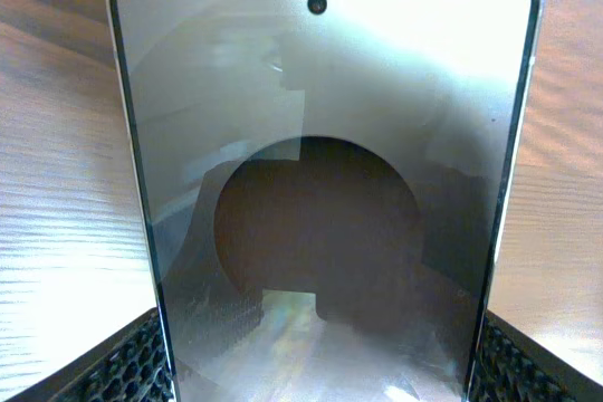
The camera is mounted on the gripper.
- which direction should the robot hand go, and how much, to face the phone @ (x=327, y=133) straight on
- 1 mm right and 53 mm up.
